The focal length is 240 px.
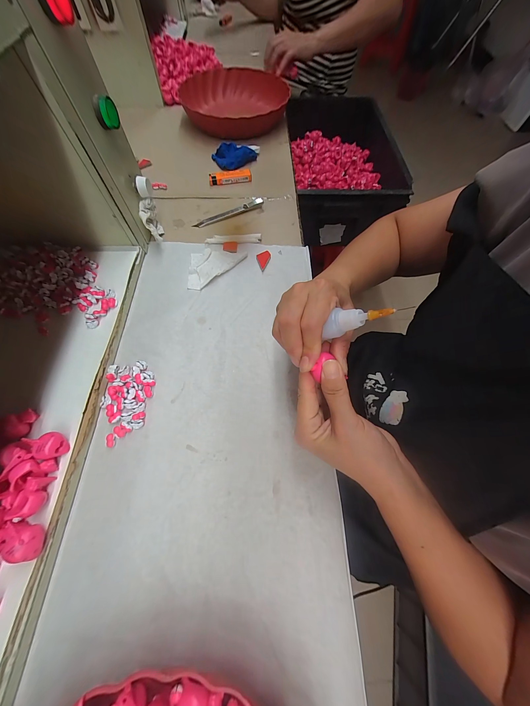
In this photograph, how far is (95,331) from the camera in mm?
298

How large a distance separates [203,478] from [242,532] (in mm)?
63

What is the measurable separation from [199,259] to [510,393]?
0.384 metres

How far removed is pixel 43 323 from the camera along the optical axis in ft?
0.981

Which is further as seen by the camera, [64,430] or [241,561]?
[64,430]

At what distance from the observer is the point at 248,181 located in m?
0.462

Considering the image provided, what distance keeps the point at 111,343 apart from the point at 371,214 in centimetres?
67.1

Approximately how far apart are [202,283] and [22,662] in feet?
1.302

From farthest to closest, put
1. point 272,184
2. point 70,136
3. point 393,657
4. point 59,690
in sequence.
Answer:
point 393,657, point 272,184, point 70,136, point 59,690

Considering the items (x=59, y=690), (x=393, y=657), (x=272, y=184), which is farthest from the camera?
(x=393, y=657)

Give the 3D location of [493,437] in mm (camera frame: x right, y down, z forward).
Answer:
(157, 58, 162)

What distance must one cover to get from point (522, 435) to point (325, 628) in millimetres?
215

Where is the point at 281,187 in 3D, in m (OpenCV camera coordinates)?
(0.034, -0.344, 0.488)

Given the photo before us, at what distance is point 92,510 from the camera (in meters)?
0.233

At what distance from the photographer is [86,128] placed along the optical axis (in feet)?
0.821

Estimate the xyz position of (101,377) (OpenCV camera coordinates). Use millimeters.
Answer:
(-192, 29, 278)

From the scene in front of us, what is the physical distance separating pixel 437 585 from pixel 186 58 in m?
1.130

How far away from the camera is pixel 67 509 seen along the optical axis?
0.229 meters

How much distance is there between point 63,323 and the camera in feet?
0.985

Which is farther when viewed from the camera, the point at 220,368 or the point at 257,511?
the point at 220,368

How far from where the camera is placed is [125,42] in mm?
486

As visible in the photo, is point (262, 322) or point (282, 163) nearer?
point (262, 322)

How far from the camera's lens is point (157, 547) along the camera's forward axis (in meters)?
0.224
